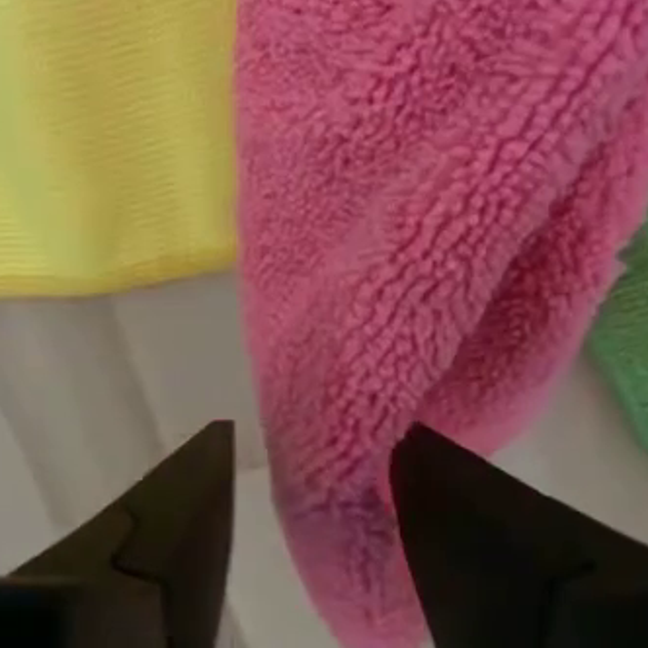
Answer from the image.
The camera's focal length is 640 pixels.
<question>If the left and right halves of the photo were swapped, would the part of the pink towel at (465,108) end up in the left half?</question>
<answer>yes</answer>
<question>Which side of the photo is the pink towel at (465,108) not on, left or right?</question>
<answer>left</answer>
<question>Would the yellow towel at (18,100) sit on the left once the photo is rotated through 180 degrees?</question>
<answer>no</answer>
